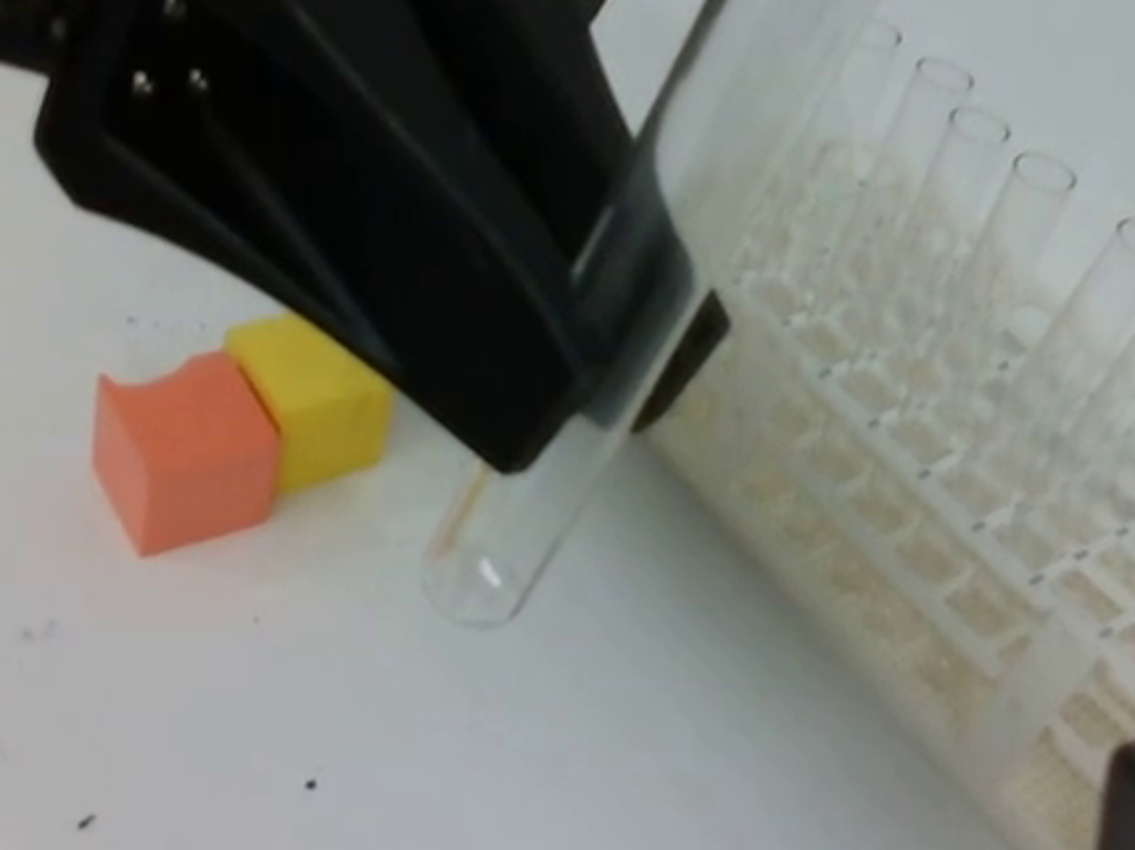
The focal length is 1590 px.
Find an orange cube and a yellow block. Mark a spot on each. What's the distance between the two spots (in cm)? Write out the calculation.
Orange cube: at (186, 439), depth ≈ 39.4 cm
Yellow block: at (328, 399), depth ≈ 41.7 cm
Offset across the image ≈ 3.3 cm
Depth offset = 41.7 - 39.4 = 2.3 cm
Straight-line distance = √(offset across the image² + depth offset²) = √(3.3² + 2.3²) = 4.0 cm
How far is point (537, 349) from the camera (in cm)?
16.8
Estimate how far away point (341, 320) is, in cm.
18.2
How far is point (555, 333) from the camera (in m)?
0.167
